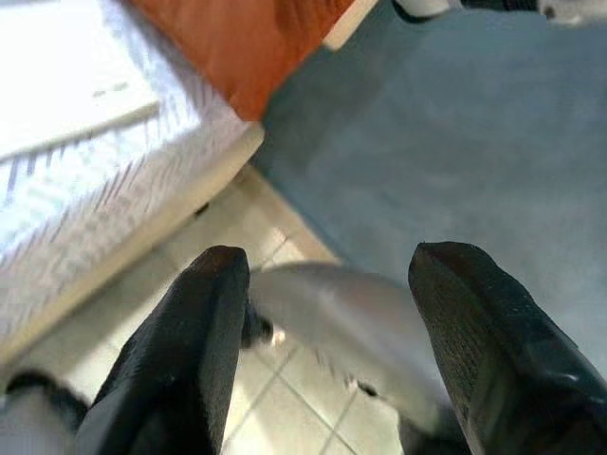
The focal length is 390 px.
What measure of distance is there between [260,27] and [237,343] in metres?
0.348

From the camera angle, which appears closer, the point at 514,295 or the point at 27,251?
the point at 514,295

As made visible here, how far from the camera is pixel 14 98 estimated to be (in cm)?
31.4

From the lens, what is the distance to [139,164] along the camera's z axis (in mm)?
397

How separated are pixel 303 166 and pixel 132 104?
1.631 feet

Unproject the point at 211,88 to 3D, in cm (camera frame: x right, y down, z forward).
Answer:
(-10.7, -15.6, 43.3)

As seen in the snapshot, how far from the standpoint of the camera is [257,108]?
0.413 meters

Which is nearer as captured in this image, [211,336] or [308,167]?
[211,336]

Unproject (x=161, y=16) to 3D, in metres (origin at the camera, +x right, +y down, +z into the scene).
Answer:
(-0.140, -0.204, 0.370)

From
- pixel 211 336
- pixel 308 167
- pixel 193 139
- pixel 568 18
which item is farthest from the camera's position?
pixel 308 167

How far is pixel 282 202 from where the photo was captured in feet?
3.016

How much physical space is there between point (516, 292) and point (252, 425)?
32.31 inches

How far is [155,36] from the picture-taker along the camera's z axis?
401 mm

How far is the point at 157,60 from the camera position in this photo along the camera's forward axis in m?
0.396

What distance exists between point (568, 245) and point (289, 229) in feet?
1.906

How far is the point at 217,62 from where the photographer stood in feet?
1.224

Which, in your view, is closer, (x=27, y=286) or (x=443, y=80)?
(x=27, y=286)

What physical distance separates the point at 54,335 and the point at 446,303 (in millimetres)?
759

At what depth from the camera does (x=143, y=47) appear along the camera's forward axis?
0.390 meters

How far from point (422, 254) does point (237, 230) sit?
0.832 meters

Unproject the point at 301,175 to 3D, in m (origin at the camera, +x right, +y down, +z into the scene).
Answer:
(-0.011, -0.113, 0.856)

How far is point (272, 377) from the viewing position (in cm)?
83.1

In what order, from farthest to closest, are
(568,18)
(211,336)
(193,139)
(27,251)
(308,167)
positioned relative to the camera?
1. (308,167)
2. (193,139)
3. (27,251)
4. (568,18)
5. (211,336)
